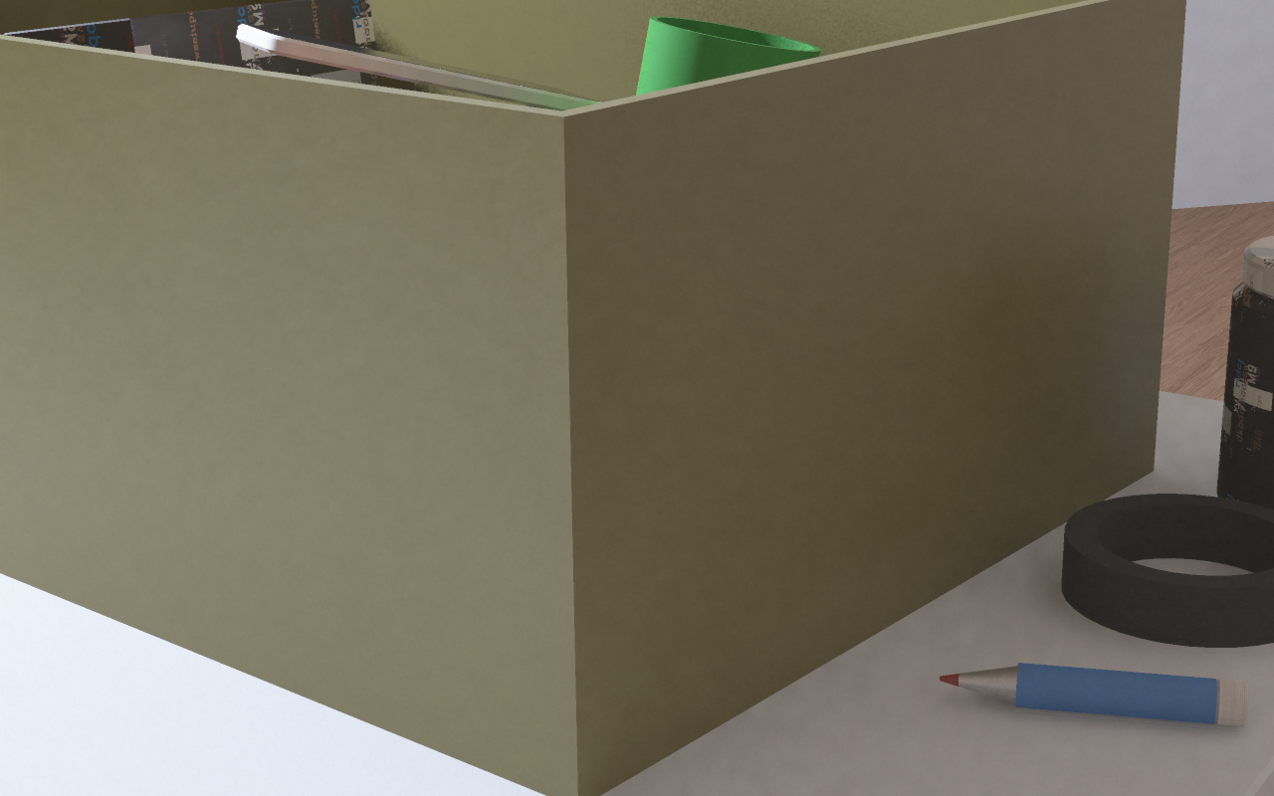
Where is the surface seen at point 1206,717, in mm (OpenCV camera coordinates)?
(192, 108, 701)

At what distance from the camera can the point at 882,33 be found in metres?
0.976

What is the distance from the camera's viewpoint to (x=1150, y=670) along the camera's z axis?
0.747 metres

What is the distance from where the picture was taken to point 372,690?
0.708m

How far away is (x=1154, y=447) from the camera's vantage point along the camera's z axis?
0.943 m

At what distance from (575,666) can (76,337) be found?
25.2cm

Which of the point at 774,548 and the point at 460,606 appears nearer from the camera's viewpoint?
the point at 460,606

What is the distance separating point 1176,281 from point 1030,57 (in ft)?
10.718

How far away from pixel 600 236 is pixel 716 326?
0.226 ft

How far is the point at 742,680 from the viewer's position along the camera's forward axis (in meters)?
0.714

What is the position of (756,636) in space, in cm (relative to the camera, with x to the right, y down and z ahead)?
(4.1, 8.2, 71.7)

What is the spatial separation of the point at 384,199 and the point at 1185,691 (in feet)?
1.031

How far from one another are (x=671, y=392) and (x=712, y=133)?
82 mm

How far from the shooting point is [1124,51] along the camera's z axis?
848 millimetres

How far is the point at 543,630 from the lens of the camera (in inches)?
25.41

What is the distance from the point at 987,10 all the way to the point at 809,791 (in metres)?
0.420

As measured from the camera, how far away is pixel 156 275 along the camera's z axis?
72.9cm

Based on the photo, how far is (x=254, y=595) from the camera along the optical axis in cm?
73.8

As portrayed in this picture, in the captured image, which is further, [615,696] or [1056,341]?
[1056,341]

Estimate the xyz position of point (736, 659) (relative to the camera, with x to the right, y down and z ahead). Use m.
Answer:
(0.034, 0.089, 0.709)

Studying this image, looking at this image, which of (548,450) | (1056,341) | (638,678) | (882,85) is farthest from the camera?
(1056,341)

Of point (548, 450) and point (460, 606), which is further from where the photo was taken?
point (460, 606)

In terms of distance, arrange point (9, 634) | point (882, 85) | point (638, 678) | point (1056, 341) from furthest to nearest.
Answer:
point (1056, 341), point (9, 634), point (882, 85), point (638, 678)
